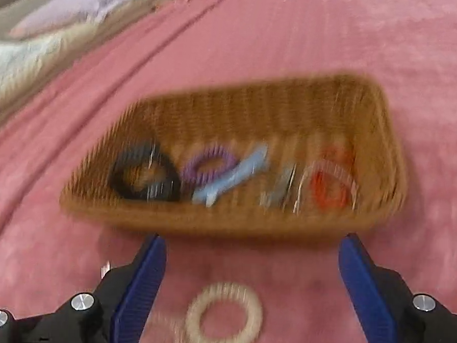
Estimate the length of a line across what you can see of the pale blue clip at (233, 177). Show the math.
Real size ≈ 7.8 cm
Endpoints: (196, 203), (267, 154)
Apparent size = √((267 − 196)² + (203 − 154)²) = 86 px
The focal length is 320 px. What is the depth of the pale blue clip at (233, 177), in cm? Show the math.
Depth = focal length × real size ÷ apparent size = 320 × 7.8 ÷ 86 = 29.0 cm
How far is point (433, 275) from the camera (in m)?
0.187
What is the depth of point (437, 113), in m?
0.319
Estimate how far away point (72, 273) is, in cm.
25.5
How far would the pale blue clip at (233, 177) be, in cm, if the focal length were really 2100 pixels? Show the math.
Depth = focal length × real size ÷ apparent size = 2100 × 7.8 ÷ 86 = 190.5 cm
